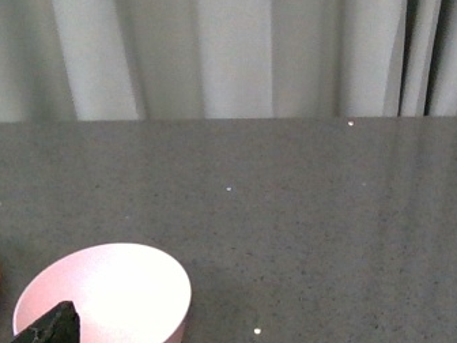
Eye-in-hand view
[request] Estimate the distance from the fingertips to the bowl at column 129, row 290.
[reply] Estimated at 35.4 cm.
